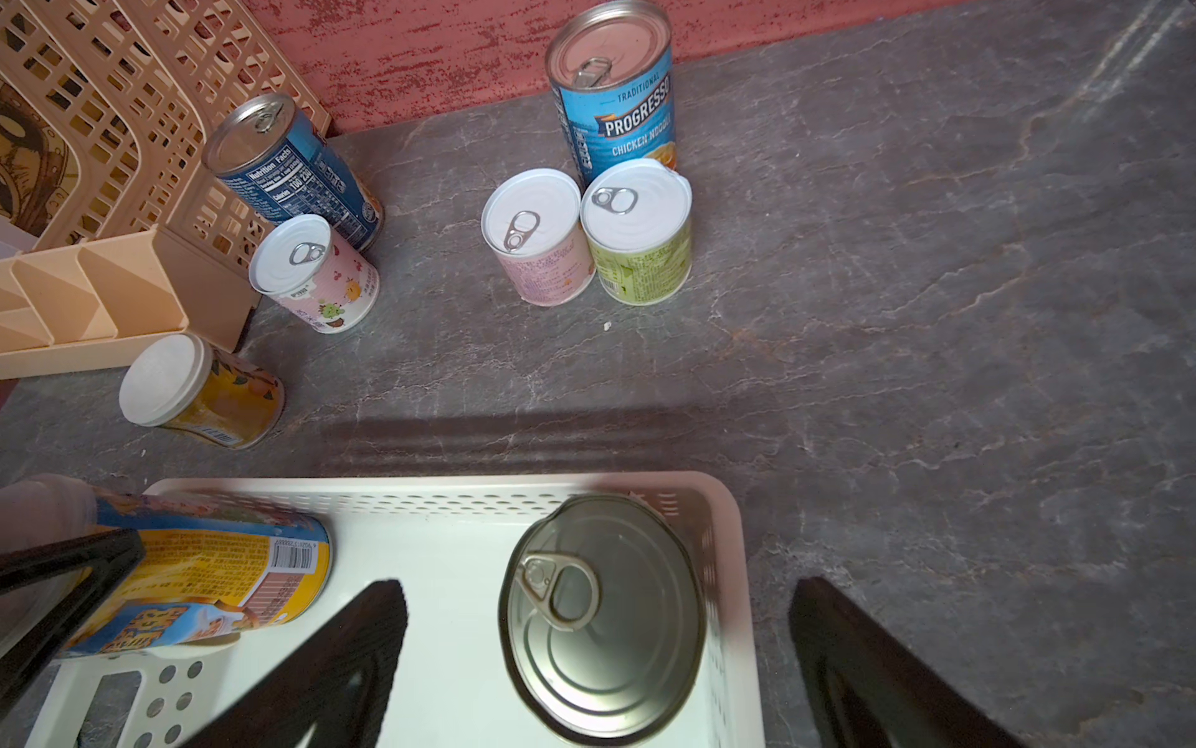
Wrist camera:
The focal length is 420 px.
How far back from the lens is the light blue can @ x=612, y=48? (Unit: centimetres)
about 28.1 cm

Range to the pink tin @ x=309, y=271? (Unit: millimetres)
about 332 mm

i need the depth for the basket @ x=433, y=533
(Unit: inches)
about 11.1 in

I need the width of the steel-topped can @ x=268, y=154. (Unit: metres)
about 0.077 m

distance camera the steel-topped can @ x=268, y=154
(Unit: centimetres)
about 32.3 cm

